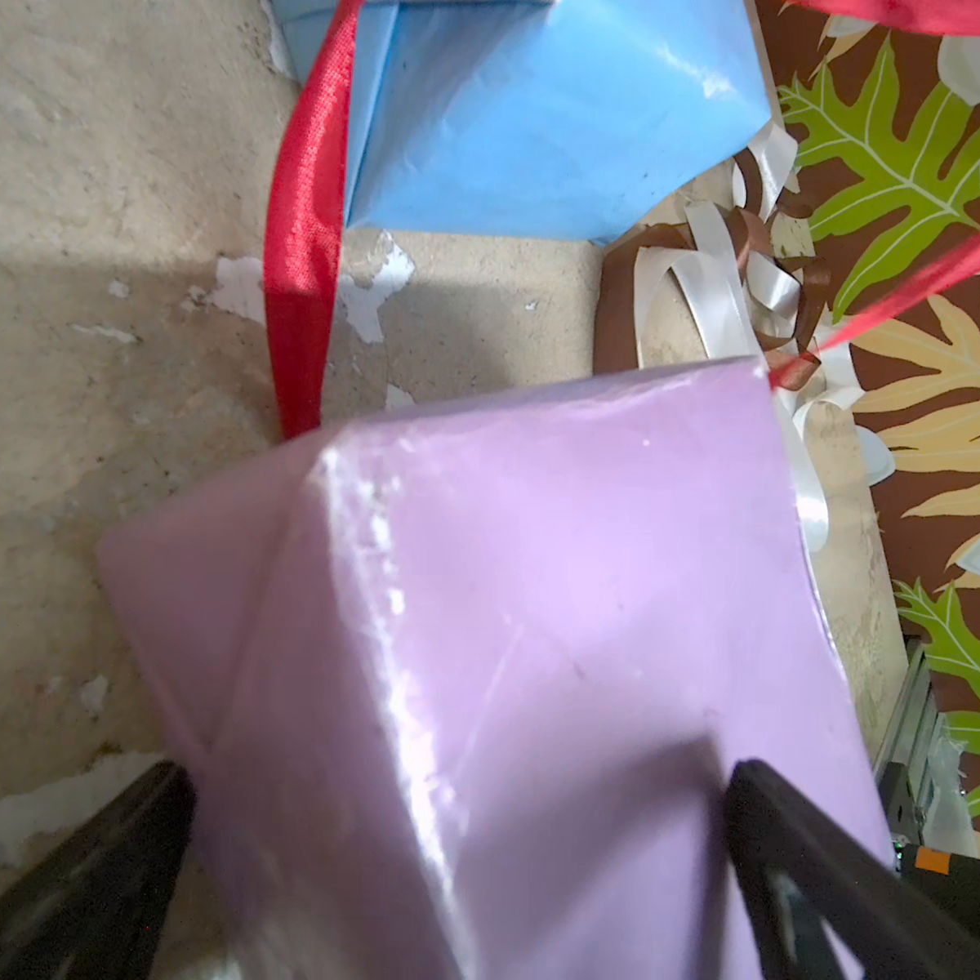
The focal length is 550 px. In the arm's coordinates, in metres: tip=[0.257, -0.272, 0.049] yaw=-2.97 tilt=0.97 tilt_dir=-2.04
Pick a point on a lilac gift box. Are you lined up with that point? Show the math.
Lilac gift box: at (531, 634)
Spot straight below the gripper: (464, 795)
Gap right in the picture ≈ -0.014 m (measured in the arm's xy plane; from this camera angle, the point appears right of the landing spot)
Gap up in the picture ≈ 0.025 m
Picture right, in the arm's axes = (cos(yaw), sin(yaw)) = (cos(-2.97), sin(-2.97)) = (-0.985, -0.171)
Picture up, in the arm's axes = (-sin(yaw), cos(yaw)) = (0.171, -0.985)
Move = gap right × picture right + gap up × picture up = -0.014 × (-0.985, -0.171) + 0.025 × (0.171, -0.985) = (0.018, -0.022) m
Goal = tip + move = (0.257, -0.272) + (0.018, -0.022) = (0.275, -0.294) m
Length of the move = √(0.018² + (-0.022)²) = 0.028 m
Lined up (within 0.02 m)? 0.028 ≥ 0.02, so no
